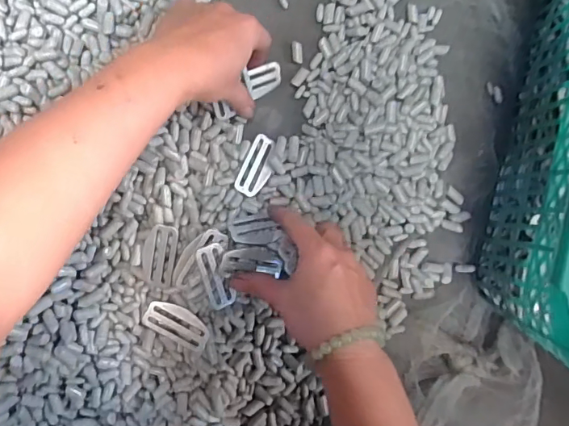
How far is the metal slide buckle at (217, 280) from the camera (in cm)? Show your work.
Edges: (208, 244), (222, 309)
Physical size ~ 5.6 cm
Size in the image = sqrt((222 - 208)**2 + (309 - 244)**2) = 66 px
Focal length ~ 470 px
Depth = focal length * physical size / size in the image = 470 * 5.6 / 66 = 39.9 cm
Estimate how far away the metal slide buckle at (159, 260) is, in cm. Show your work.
Edges: (165, 225), (154, 285)
Physical size ~ 5.4 cm
Size in the image = sqrt((165 - 154)**2 + (285 - 225)**2) = 61 px
Depth = focal length * physical size / size in the image = 470 * 5.4 / 61 = 41.6 cm
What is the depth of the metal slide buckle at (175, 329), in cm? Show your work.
Edges: (146, 307), (208, 341)
Physical size ~ 6.2 cm
Size in the image = sqrt((208 - 146)**2 + (341 - 307)**2) = 71 px
Depth = focal length * physical size / size in the image = 470 * 6.2 / 71 = 41.0 cm
